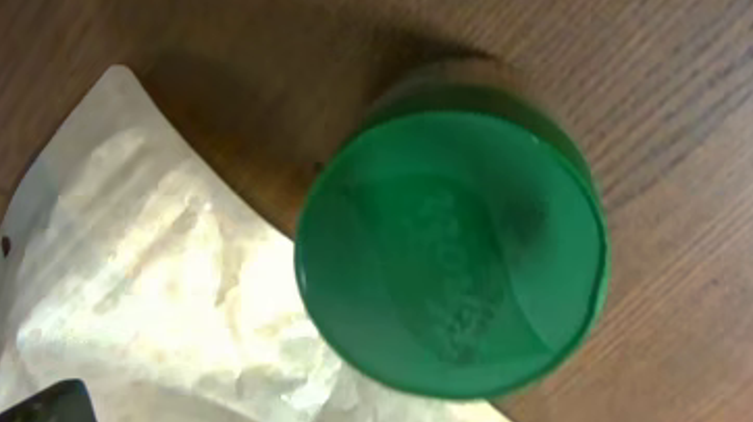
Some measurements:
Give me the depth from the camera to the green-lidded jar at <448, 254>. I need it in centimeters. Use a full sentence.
From the viewpoint of this photo, the green-lidded jar at <448, 254> is 13.9cm away.
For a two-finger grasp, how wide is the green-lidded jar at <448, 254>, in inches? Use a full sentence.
From the image, the width of the green-lidded jar at <448, 254> is estimated at 2.5in.
